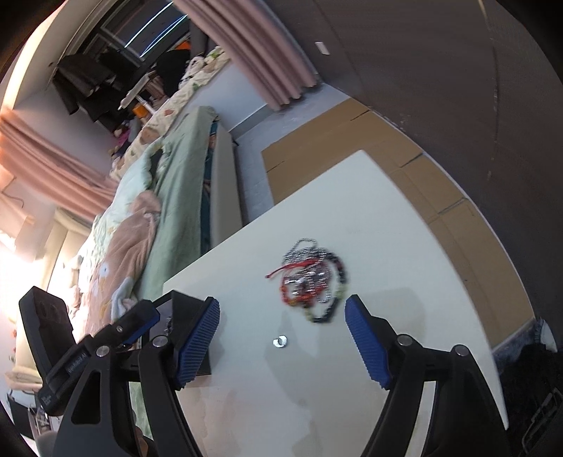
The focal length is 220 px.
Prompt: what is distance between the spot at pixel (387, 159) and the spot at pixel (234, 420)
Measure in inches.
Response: 36.7 inches.

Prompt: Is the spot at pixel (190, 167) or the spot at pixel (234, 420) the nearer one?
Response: The spot at pixel (234, 420).

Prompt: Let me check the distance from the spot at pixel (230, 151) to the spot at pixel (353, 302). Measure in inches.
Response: 53.3 inches.

